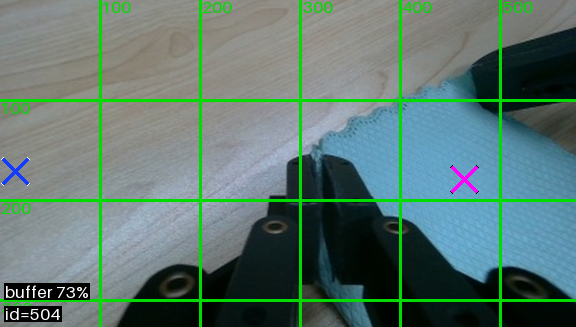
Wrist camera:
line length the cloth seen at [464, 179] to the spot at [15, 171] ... 16.1 centimeters
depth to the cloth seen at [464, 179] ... 10.7 centimeters
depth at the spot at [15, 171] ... 10.4 centimeters
